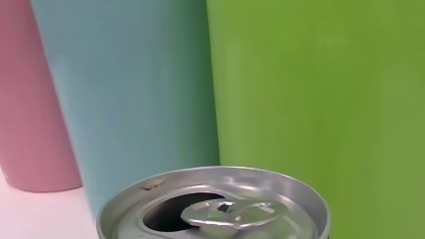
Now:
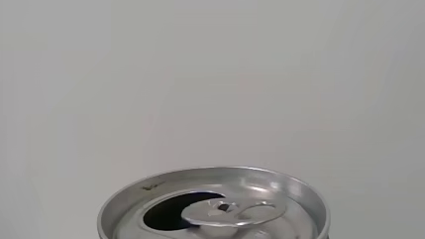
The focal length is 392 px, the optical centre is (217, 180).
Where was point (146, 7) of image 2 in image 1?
out of view
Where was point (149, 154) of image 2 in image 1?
out of view
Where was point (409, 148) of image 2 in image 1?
out of view
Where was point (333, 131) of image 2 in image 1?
out of view
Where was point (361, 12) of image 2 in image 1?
out of view
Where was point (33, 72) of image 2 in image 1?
out of view
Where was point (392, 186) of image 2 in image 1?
out of view
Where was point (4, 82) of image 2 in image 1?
out of view
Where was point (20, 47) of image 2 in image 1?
out of view
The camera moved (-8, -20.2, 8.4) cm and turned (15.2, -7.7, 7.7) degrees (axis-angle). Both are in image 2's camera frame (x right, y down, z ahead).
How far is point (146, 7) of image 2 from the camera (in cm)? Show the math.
Match in image 1: out of view, so can't triangulate
Depth by eye: about 33.7 cm
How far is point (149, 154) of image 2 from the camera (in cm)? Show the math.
Match in image 1: out of view, so can't triangulate
Depth by eye: about 40.1 cm
